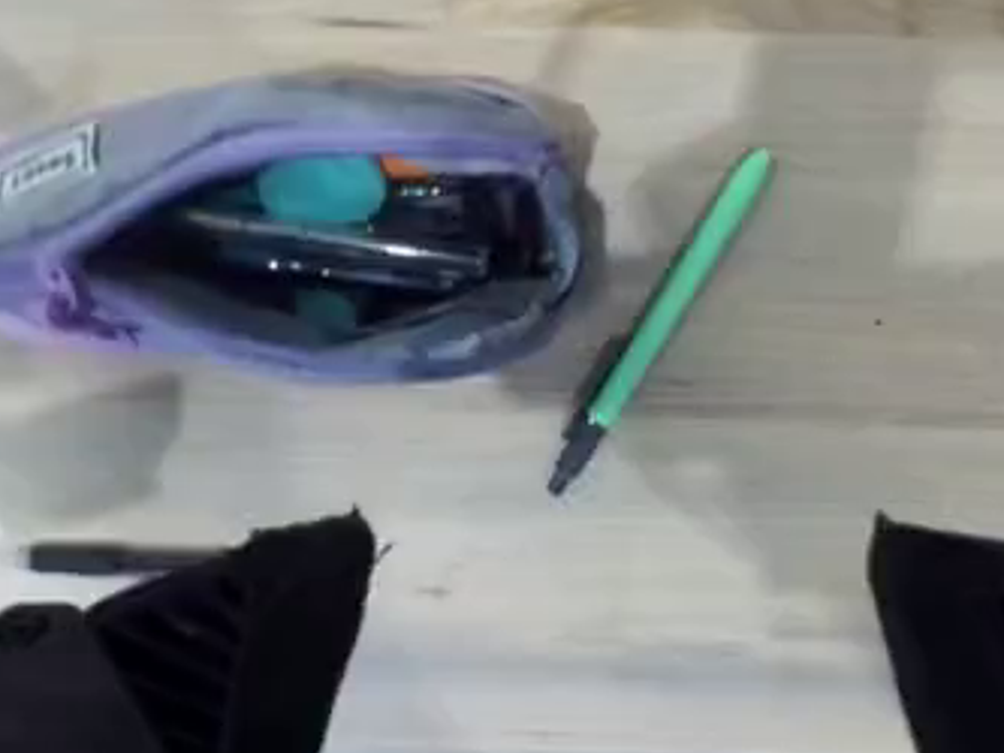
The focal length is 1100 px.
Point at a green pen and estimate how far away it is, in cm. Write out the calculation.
Location: (670, 311)
Edge pixels: (553, 470), (765, 151)
Size in the image = sqrt((765 - 553)^2 + (470 - 151)^2) = 383 px
Physical size: about 13.8 cm
Distance from the camera = focal length * physical size / size in the image = 1100 * 13.8 / 383 = 39.6 cm
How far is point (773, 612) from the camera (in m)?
0.436
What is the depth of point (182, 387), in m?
0.416
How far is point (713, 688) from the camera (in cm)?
44.8
